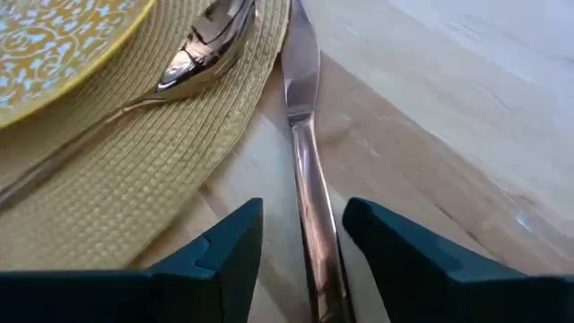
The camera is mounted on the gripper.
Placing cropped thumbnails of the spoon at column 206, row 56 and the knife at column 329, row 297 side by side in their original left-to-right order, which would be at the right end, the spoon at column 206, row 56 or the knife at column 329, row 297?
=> The knife.
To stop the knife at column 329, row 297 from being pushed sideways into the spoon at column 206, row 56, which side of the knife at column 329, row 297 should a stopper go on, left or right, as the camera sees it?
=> Left.
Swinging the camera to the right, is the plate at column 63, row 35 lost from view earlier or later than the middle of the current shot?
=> Earlier.
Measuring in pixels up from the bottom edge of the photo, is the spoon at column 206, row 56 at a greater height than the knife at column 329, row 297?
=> Yes.
